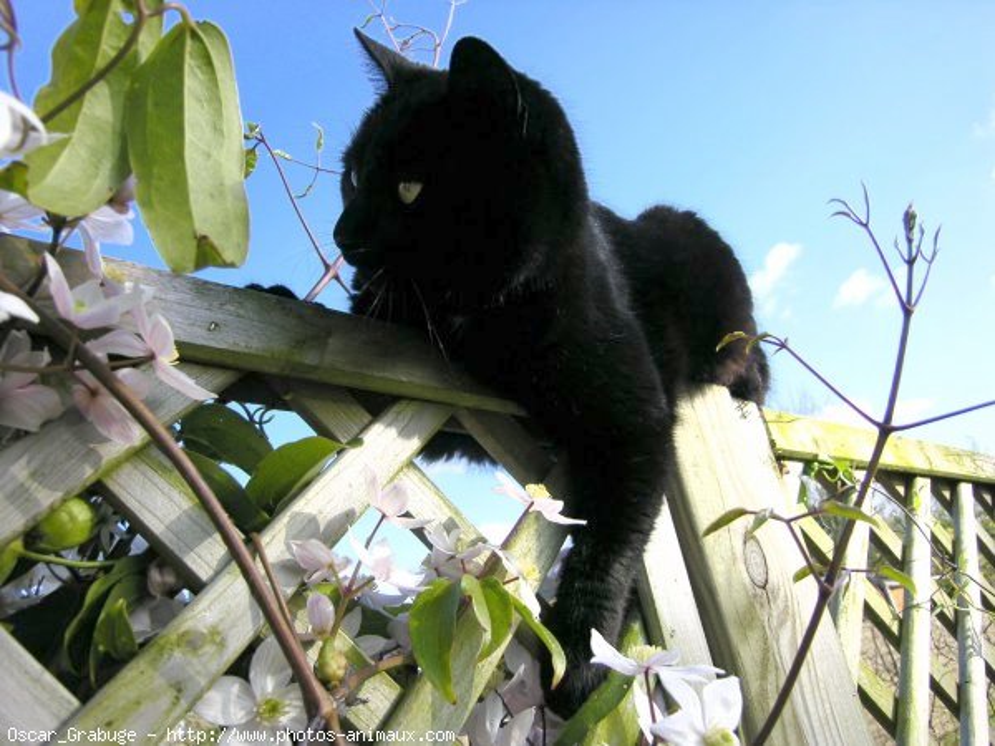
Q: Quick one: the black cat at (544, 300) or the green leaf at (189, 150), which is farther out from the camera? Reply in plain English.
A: When the green leaf at (189, 150) and the black cat at (544, 300) are compared by camera distance, the farther is the black cat.
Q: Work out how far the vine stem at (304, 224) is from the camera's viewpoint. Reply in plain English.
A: The z-distance from the camera to the vine stem at (304, 224) is 76.2 centimeters.
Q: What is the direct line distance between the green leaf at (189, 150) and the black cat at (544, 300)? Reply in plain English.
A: A straight line from the green leaf at (189, 150) to the black cat at (544, 300) would be 34.0 centimeters long.
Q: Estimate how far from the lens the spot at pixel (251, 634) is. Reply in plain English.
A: The estimated depth of the spot at pixel (251, 634) from the camera is 48.3 centimeters.
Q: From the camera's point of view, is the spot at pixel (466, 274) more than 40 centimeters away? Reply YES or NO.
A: YES
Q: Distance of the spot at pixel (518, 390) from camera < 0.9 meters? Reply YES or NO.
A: YES
